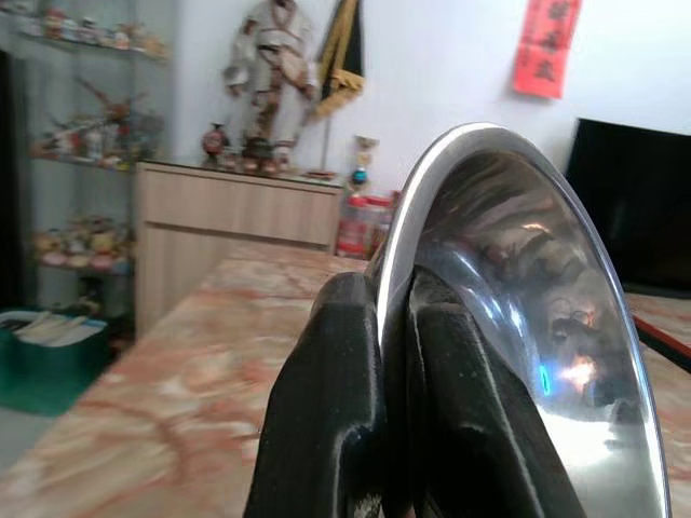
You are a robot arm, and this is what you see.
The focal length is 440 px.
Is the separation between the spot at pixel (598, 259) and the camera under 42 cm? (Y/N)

Y

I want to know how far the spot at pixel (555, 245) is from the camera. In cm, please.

It's 19.3 cm away.

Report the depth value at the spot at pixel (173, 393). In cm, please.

It's roughly 47.1 cm from the lens.

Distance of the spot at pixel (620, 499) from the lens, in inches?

About 7.0 in.

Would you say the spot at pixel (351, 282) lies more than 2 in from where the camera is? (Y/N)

Y

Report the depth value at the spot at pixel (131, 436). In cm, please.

Its depth is about 39.9 cm.

